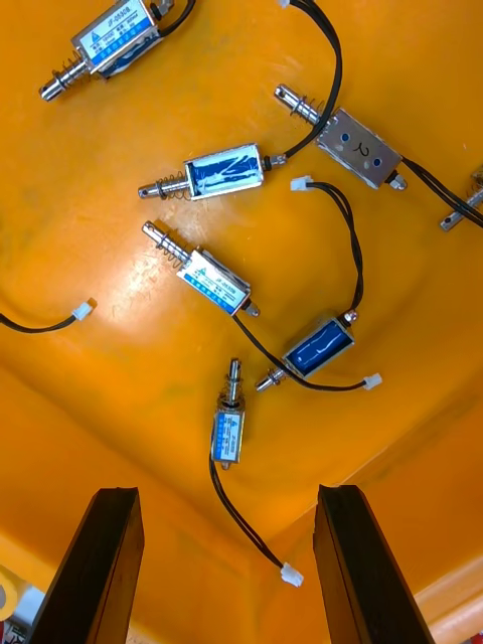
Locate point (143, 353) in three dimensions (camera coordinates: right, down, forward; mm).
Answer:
(-44, 20, 195)

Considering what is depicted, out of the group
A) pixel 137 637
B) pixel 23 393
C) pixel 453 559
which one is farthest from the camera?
pixel 23 393

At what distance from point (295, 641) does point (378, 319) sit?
14.7 cm

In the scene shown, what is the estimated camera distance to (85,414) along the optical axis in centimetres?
20.7

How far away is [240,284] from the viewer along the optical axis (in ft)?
0.55

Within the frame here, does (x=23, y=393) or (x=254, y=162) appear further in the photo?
(x=23, y=393)

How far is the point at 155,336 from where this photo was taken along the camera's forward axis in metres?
0.19

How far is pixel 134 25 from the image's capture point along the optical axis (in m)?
0.14

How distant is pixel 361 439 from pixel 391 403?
25 mm

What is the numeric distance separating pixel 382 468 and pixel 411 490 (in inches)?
0.84

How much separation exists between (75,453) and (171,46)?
0.19 metres

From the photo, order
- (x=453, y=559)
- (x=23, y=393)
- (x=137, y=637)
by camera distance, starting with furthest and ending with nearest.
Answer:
(x=23, y=393), (x=137, y=637), (x=453, y=559)

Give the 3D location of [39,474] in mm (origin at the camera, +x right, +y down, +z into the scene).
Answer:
(-87, 73, 177)

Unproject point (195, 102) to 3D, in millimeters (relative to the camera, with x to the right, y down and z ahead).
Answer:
(-15, -85, 160)

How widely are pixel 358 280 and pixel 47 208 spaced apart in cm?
14.2

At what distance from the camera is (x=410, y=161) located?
155 mm

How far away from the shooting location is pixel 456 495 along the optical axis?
15.6 centimetres

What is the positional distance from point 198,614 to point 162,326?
0.445 feet

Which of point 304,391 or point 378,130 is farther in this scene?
point 304,391

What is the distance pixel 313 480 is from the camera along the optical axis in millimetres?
209

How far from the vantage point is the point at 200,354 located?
0.633 feet

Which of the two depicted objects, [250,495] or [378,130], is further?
[250,495]

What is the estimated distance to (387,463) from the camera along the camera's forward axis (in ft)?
0.64
